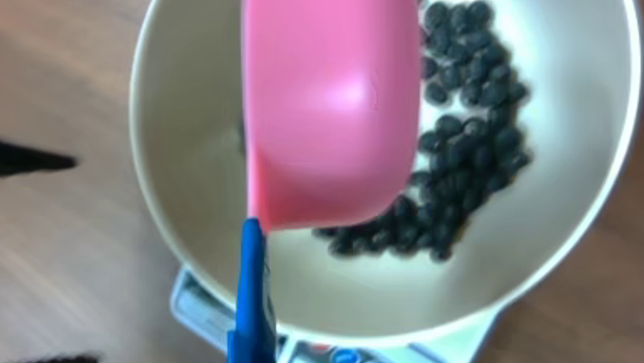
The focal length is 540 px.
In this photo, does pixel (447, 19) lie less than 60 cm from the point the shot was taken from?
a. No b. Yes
b. Yes

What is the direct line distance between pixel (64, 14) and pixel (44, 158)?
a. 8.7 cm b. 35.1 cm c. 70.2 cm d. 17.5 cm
d. 17.5 cm

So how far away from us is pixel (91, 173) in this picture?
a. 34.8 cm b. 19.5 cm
a. 34.8 cm

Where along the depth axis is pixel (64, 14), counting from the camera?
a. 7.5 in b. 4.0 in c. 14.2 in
c. 14.2 in

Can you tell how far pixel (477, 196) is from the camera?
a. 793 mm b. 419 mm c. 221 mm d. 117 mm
c. 221 mm

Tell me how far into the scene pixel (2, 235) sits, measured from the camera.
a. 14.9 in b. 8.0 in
a. 14.9 in

